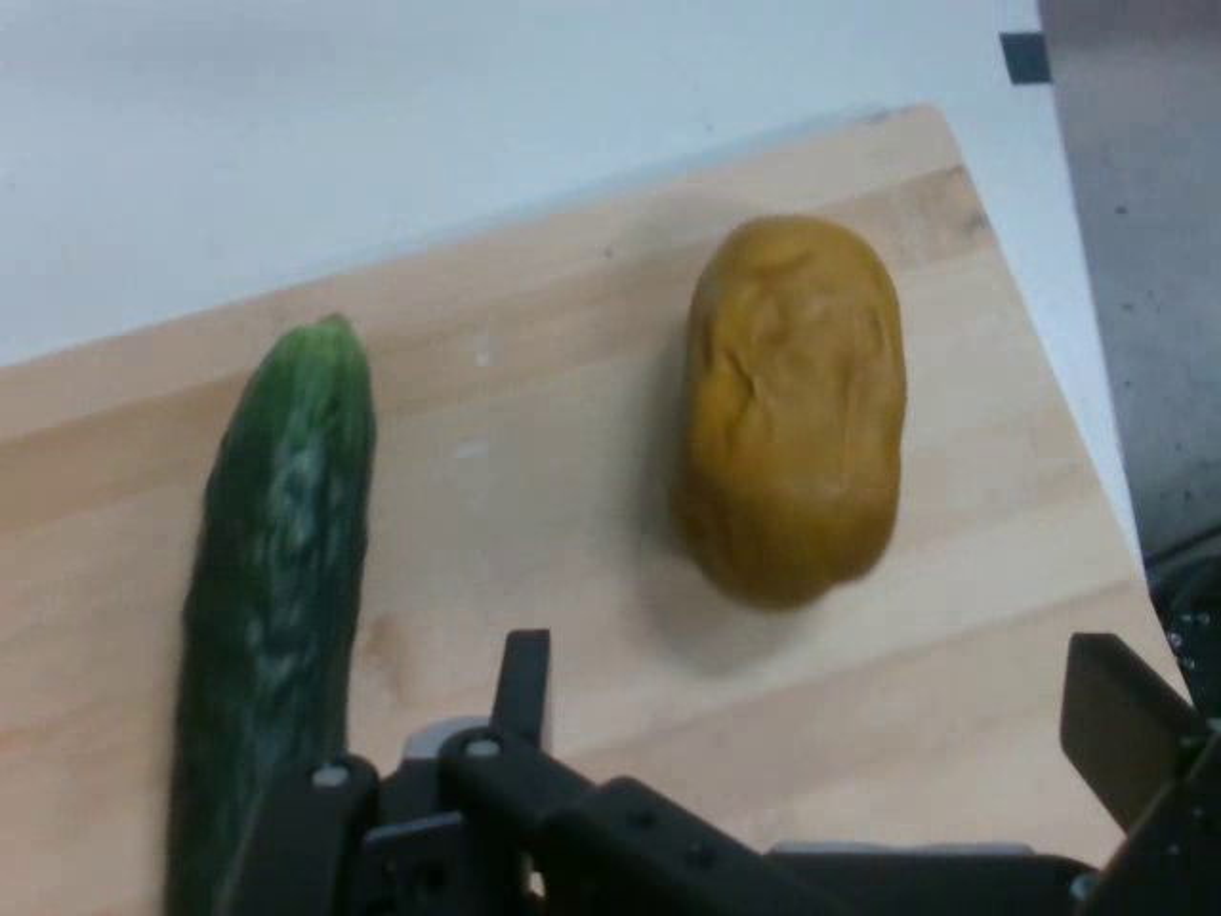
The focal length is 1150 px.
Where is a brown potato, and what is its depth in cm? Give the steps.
Position in the image: (792, 403)
Endpoints: (773, 608), (812, 219)
Size in the image = sqrt((812 - 773)**2 + (608 - 219)**2) = 391 px
True size ~ 9.6 cm
Distance from the camera = focal length * true size / size in the image = 1150 * 9.6 / 391 = 28.2 cm
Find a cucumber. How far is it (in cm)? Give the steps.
Position in the image: (275, 590)
Endpoints: (184, 608), (355, 626)
Size in the image = sqrt((355 - 184)**2 + (626 - 608)**2) = 172 px
True size ~ 3.7 cm
Distance from the camera = focal length * true size / size in the image = 1150 * 3.7 / 172 = 24.7 cm
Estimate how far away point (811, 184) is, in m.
0.33
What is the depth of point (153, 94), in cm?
33.9
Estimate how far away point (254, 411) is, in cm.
26.6
